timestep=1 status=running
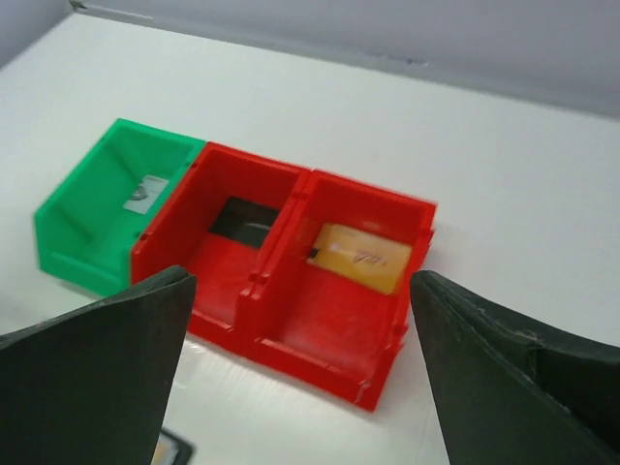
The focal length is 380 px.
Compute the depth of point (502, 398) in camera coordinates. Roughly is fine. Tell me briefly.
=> It's roughly 0.08m from the lens.
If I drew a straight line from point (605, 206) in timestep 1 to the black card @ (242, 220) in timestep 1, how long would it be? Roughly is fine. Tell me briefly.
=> approx 0.40m
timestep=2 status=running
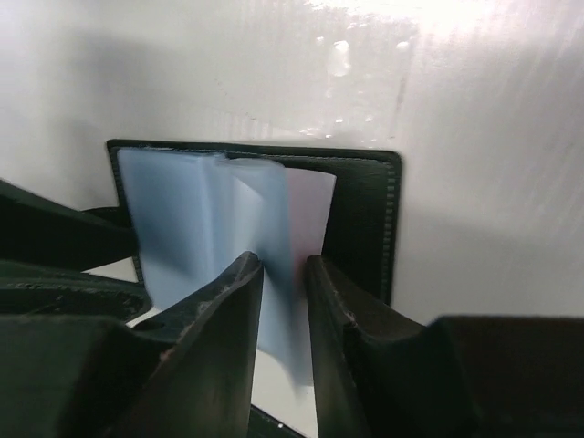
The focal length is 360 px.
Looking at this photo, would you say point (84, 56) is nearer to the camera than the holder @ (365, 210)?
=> no
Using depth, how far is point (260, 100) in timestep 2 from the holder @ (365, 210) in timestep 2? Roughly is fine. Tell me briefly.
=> Around 0.06m.
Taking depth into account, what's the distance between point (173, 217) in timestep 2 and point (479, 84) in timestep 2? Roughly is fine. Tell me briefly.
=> Approximately 0.14m.
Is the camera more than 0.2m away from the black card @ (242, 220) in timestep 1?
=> yes
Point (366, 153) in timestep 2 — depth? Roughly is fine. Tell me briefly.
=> Somewhere near 0.13m.
